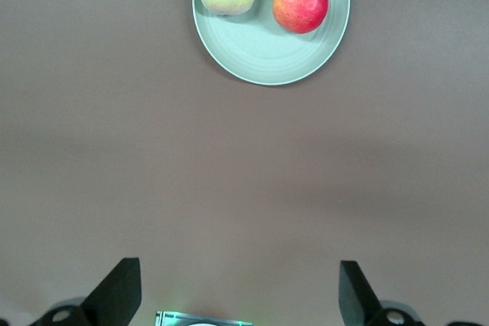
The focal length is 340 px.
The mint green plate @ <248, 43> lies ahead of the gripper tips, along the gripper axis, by 37.3 centimeters.
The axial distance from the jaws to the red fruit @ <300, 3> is 29.8 centimeters.
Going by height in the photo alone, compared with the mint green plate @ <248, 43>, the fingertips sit lower.
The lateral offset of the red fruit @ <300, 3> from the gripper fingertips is 6.0 centimeters right.
